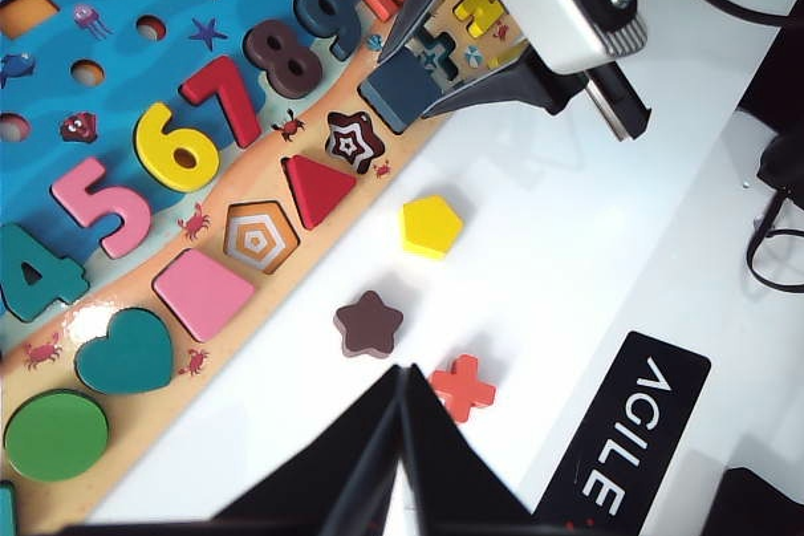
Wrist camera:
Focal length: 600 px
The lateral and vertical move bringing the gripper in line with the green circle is 14.3 centimetres to the left and 7.3 centimetres down.
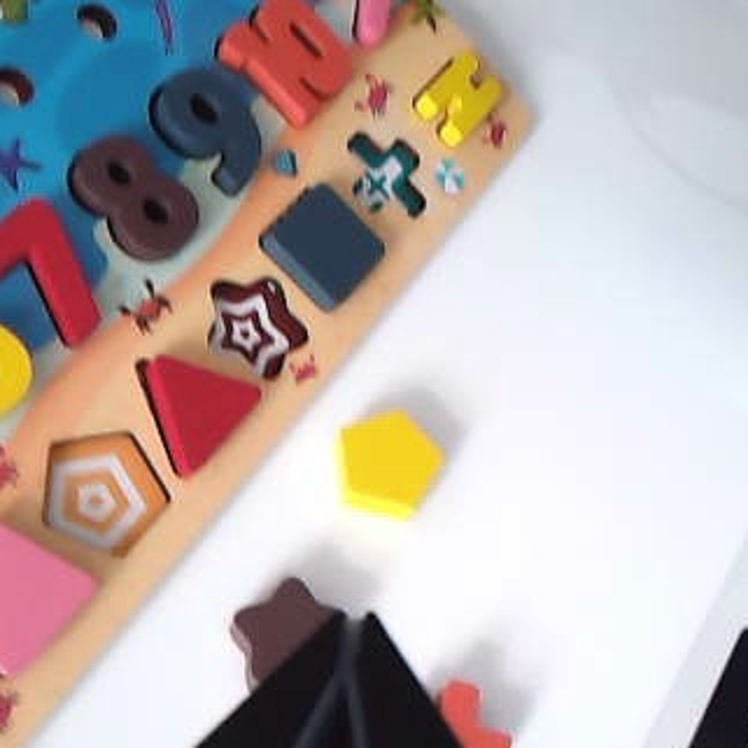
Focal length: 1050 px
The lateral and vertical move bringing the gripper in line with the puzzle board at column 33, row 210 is 10.9 centimetres to the left and 1.5 centimetres up.
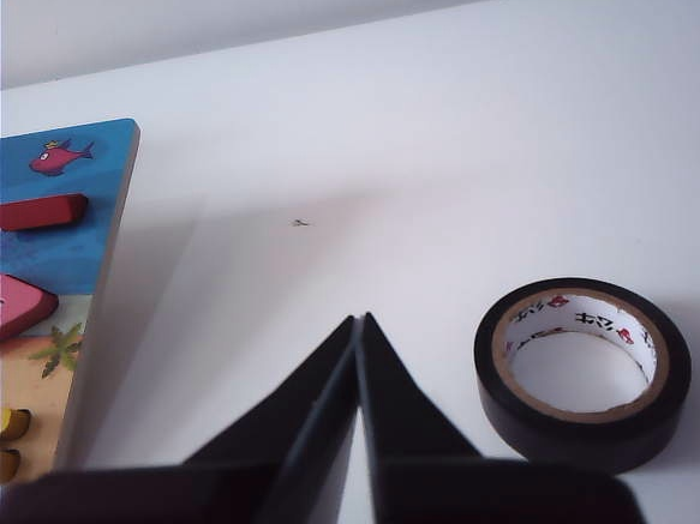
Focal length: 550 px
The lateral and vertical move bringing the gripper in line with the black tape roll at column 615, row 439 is 6.7 centimetres to the right and 2.9 centimetres down.
